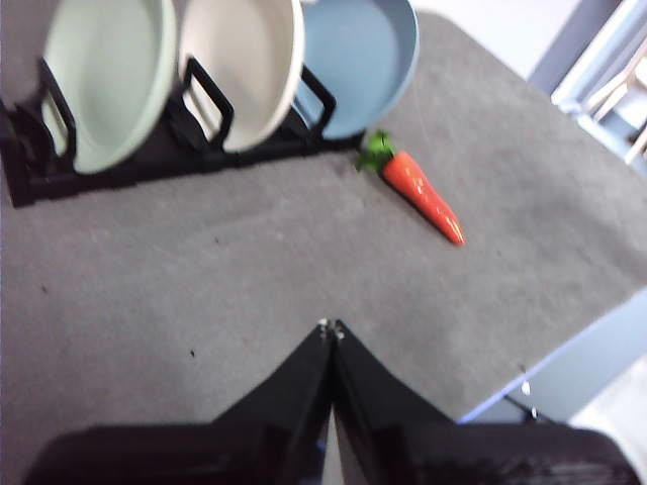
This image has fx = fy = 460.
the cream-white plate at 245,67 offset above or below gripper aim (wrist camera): 3.0 in up
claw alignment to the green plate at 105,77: 8.3 in to the left, 2.6 in up
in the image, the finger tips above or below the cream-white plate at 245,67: below
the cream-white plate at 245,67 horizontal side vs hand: left
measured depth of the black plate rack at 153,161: 17.9 in
